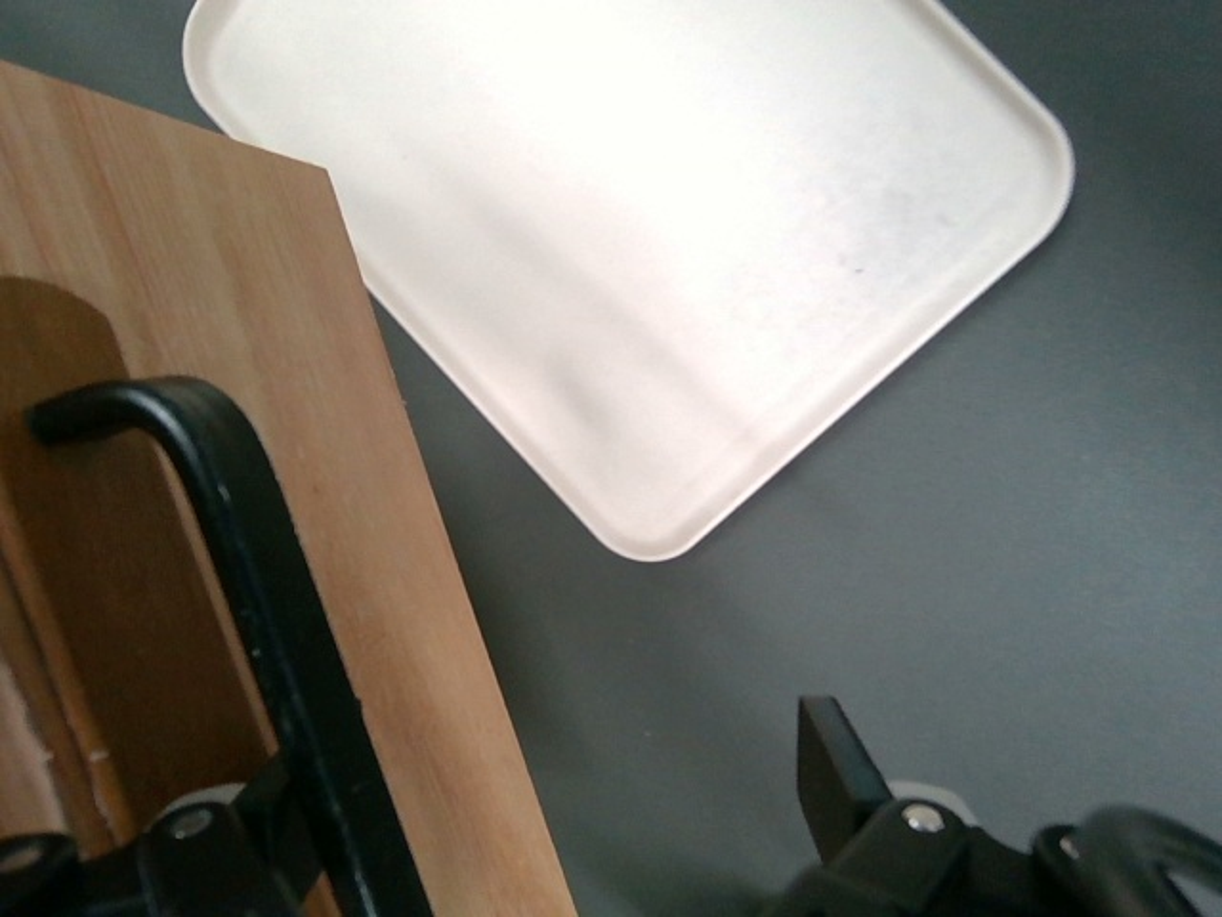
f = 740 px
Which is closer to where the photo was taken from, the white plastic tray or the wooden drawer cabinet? the wooden drawer cabinet
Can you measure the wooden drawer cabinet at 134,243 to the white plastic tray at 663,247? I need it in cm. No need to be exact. 24 centimeters
